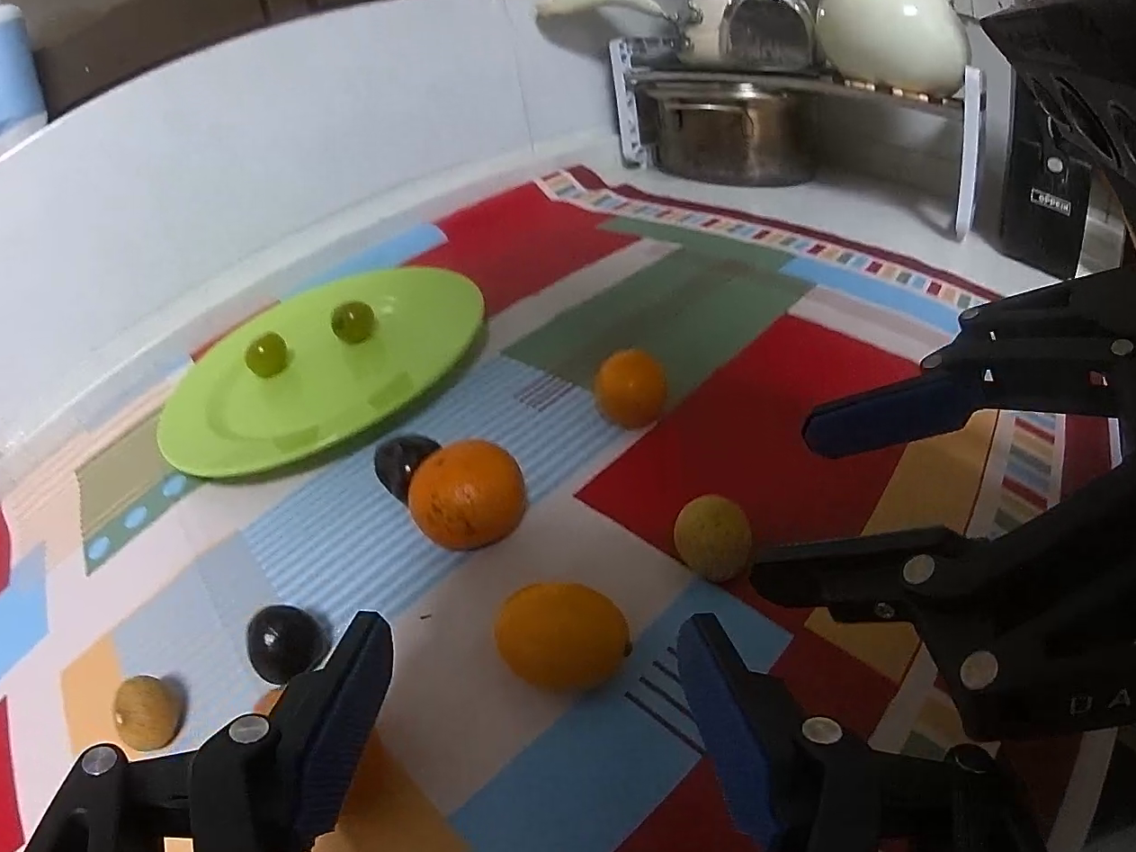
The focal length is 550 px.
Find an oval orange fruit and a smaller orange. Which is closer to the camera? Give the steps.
Oval orange fruit: at (563, 634), depth: about 13.9 cm
Smaller orange: at (632, 379), depth: about 22.1 cm
Comparison: 13.9 < 22.1
Answer: oval orange fruit
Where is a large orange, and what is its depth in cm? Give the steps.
Position in the image: (468, 492)
Edges: (411, 513), (522, 477)
Size in pixels = sqrt((522 - 411)^2 + (513 - 477)^2) = 117 px
True size: about 4.0 cm
Depth = focal length * true size / size in pixels = 550 * 4.0 / 117 = 18.8 cm
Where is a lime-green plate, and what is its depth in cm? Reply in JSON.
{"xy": [228, 424], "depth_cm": 28.9}
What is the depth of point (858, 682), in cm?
13.6
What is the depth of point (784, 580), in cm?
11.8
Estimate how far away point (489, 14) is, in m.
0.39
